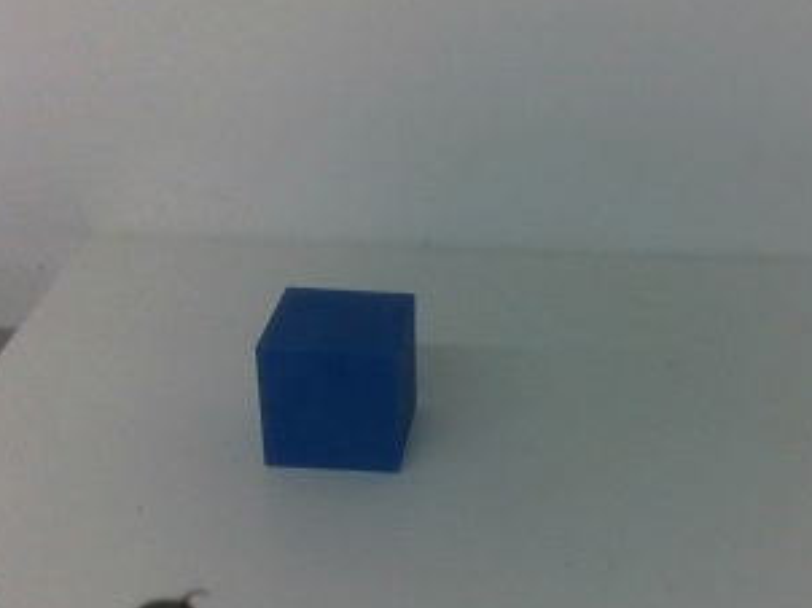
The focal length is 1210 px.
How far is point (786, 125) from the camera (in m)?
0.612
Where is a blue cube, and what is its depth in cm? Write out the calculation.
Location: (337, 348)
Endpoints: (336, 291), (336, 466)
Apparent span = 466 − 291 = 175 px
True span ≈ 6.8 cm
Depth = focal length × true span / apparent span = 1210 × 6.8 / 175 = 47.0 cm
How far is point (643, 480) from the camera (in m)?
0.459
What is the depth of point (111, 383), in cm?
50.5
